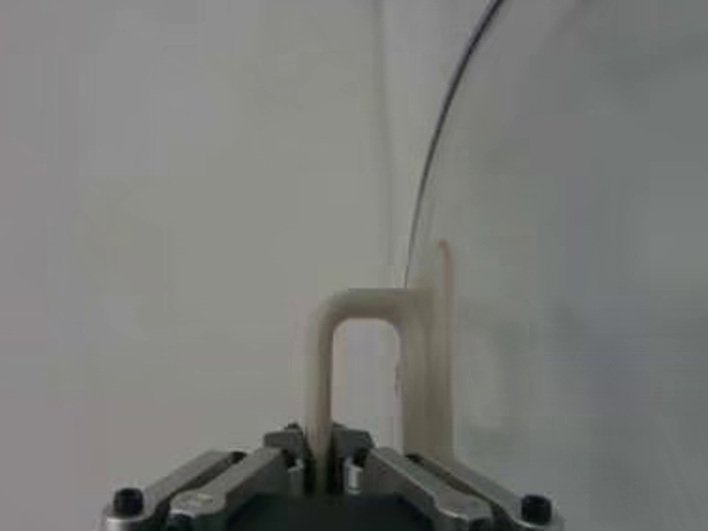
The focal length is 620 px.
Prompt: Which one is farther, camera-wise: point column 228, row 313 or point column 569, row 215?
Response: point column 228, row 313

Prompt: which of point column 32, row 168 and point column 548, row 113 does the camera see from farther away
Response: point column 32, row 168

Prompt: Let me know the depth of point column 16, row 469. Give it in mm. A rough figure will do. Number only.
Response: 482

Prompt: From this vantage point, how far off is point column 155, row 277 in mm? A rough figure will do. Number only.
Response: 511

